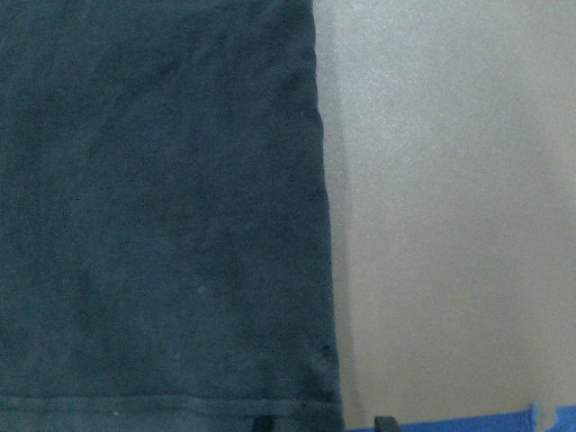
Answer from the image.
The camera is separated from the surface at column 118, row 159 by 195 mm.
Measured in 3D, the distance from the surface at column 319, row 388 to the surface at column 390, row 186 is 87 mm.
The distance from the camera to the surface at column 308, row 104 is 188 mm.
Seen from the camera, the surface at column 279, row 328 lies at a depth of 167 mm.
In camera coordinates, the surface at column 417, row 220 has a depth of 175 mm.
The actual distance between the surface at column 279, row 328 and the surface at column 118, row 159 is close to 108 mm.
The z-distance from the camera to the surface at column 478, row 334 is 162 mm.
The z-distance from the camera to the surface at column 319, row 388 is 159 mm.
